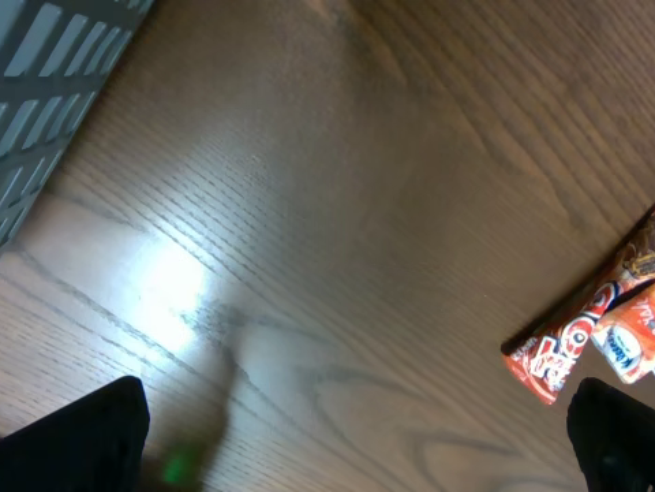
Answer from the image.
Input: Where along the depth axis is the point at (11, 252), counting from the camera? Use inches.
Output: The depth is 12.2 inches.
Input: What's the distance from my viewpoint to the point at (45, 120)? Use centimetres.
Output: 19.5 centimetres, roughly.
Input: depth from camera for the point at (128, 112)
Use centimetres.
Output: It's about 28.7 centimetres away.
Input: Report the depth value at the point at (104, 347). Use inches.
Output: Its depth is about 13.1 inches.
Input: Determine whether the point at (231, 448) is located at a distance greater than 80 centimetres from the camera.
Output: Nope.
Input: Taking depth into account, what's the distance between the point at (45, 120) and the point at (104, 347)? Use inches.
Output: 7.6 inches or so.
